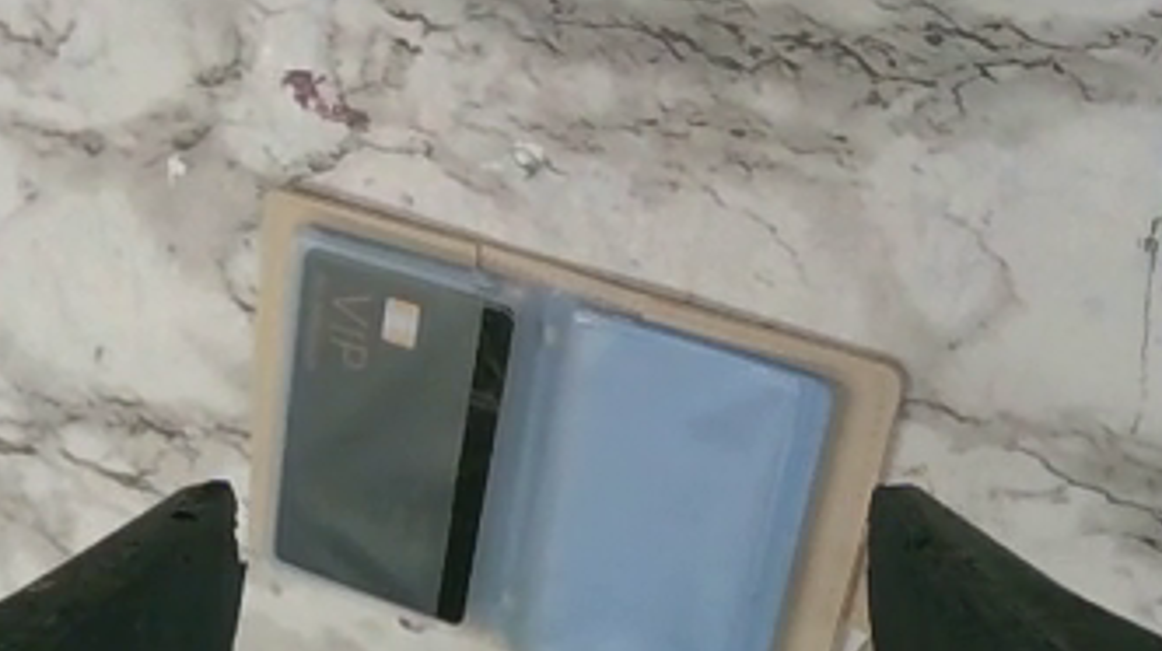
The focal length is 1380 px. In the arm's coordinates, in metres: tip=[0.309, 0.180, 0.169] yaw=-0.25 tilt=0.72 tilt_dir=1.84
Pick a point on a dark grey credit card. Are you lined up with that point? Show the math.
Dark grey credit card: at (400, 355)
Where the gripper would land if lowered straight down: (871, 244)
Error right in the image ~ -0.108 m
Error up in the image ~ -0.031 m
Image right, in the arm's axes = (cos(yaw), sin(yaw)) = (cos(-0.25), sin(-0.25)) = (0.969, -0.247)
Image up, in the arm's axes = (-sin(yaw), cos(yaw)) = (0.247, 0.969)
Move = error right * image right + error up * image up = -0.108 * (0.969, -0.247) + (-0.031) * (0.247, 0.969) = (-0.112, -0.003) m
Target = tip + move = (0.309, 0.180) + (-0.112, -0.003) = (0.197, 0.177) m
Distance to move = sqrt((-0.112)**2 + (-0.003)**2) = 0.112 m
Lined up (within 0.02 m)? 0.112 >= 0.02, so no
